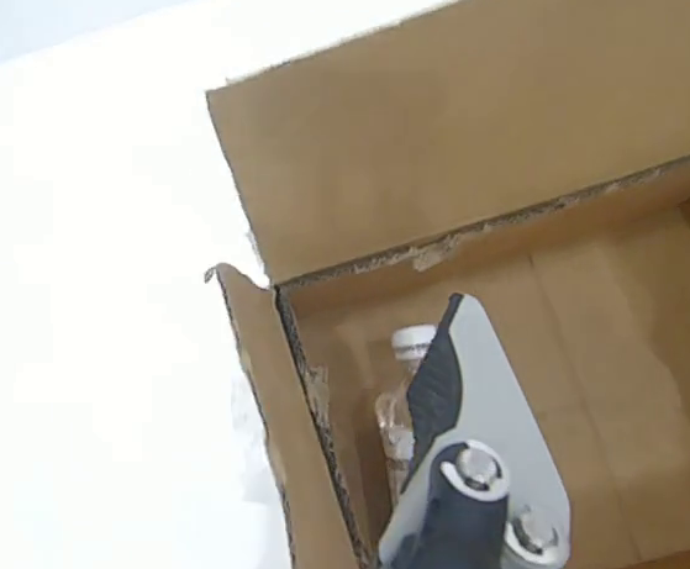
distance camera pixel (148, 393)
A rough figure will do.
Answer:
46 centimeters.
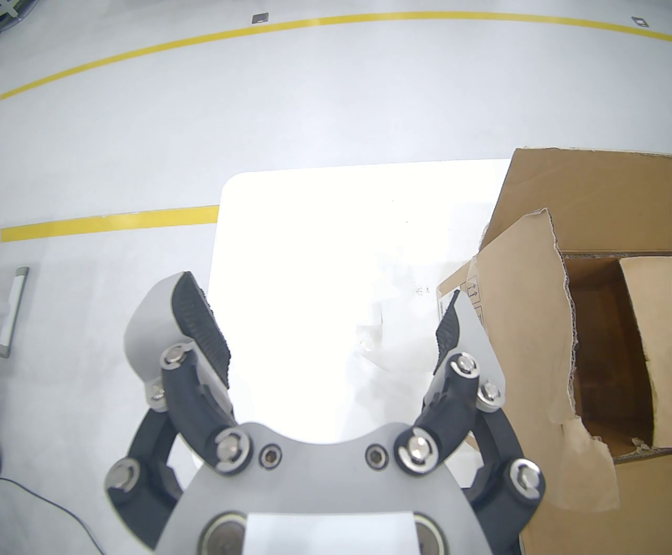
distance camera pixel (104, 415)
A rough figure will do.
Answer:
103 centimeters.
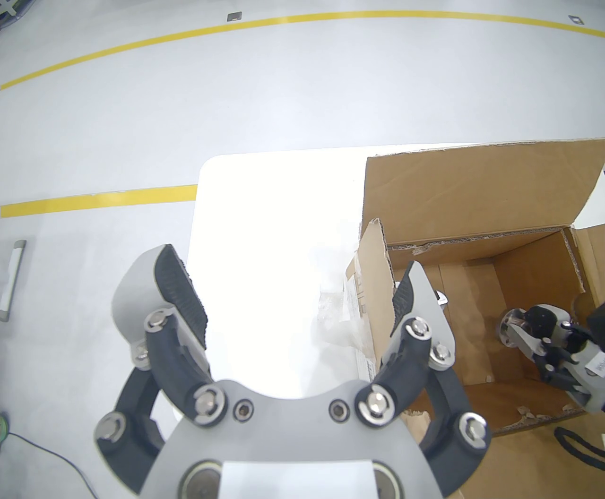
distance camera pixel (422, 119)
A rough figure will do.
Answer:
125 centimeters.
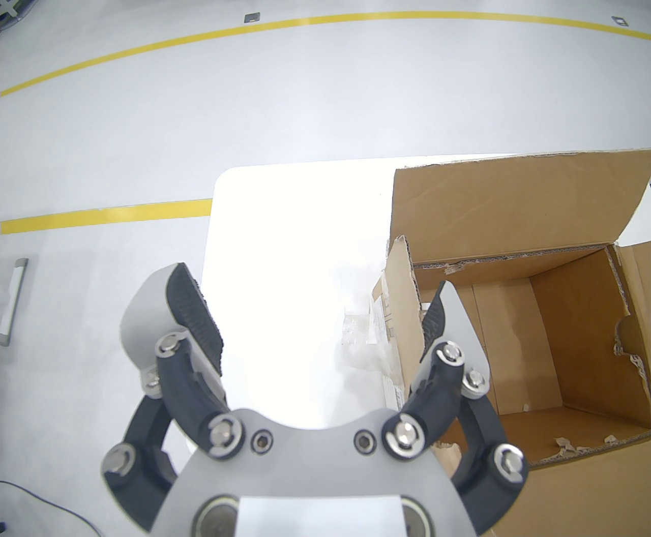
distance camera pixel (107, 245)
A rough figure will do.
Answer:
124 centimeters.
